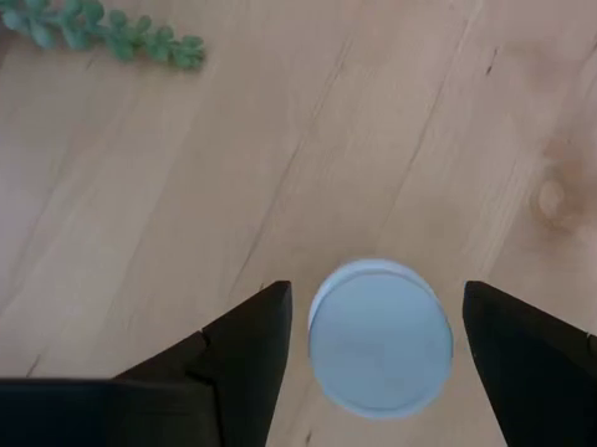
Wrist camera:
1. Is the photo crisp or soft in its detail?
The image is somewhat soft and blurry, with little fine detail.
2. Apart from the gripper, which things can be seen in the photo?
A round light-blue-topped object and a green plant sprig
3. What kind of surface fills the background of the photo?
A light wood-grain surface
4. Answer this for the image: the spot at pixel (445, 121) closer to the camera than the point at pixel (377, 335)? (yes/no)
No
